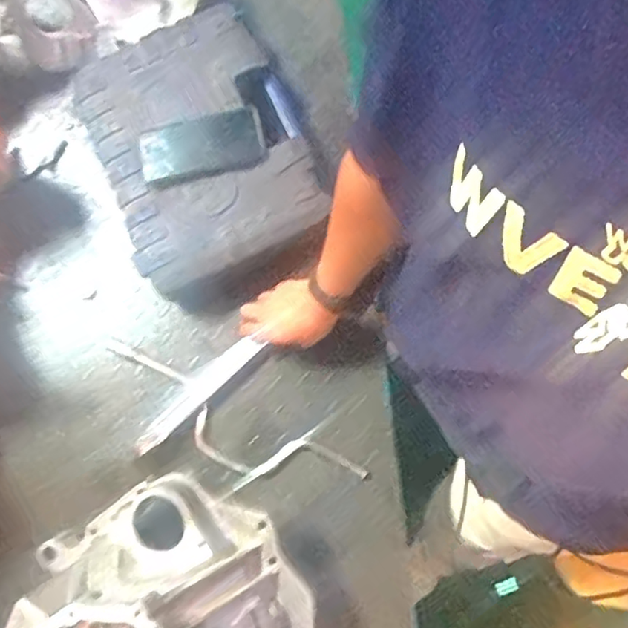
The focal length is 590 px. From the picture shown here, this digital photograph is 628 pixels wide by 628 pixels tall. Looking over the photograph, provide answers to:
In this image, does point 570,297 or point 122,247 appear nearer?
point 570,297

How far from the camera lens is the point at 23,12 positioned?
0.779 metres

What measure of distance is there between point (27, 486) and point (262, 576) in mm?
331

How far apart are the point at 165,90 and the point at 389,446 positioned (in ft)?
1.824

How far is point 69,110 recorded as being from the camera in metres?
0.881

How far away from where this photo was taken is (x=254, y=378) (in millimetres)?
795

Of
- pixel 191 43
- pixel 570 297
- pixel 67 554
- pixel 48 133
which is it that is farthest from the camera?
pixel 48 133

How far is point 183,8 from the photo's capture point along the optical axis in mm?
841

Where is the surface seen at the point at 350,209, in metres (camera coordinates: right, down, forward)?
(0.035, -0.101, 0.572)

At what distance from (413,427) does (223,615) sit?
32.3 cm

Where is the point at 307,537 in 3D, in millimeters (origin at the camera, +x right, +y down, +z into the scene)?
(-8, 285, 750)

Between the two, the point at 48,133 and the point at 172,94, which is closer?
the point at 172,94

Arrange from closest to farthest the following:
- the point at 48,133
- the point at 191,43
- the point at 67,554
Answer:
the point at 67,554, the point at 191,43, the point at 48,133

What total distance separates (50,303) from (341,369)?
1.380ft

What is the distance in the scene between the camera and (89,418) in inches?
31.45

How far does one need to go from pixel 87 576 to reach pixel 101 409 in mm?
248

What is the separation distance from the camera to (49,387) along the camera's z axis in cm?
81.3

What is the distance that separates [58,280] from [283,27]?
48.5 centimetres

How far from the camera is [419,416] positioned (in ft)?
2.543

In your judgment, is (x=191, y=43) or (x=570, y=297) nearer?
(x=570, y=297)

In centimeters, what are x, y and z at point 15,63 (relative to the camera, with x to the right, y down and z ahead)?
(-42.8, -36.0, 84.5)

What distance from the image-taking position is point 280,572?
0.670 meters

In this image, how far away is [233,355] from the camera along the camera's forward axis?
0.791 metres
